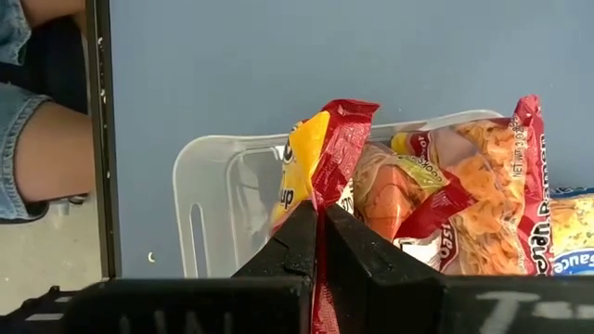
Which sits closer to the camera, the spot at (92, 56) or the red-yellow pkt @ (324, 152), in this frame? the red-yellow pkt @ (324, 152)
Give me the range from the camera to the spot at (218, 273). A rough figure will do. ~26 cm
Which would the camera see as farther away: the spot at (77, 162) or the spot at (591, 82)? the spot at (77, 162)
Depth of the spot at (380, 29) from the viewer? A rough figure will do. ~25 cm
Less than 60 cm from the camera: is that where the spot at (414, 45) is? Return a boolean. true
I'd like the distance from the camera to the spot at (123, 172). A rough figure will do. ~26 cm
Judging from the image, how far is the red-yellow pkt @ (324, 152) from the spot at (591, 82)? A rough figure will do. ~27 cm
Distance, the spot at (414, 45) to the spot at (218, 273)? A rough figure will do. ~25 cm
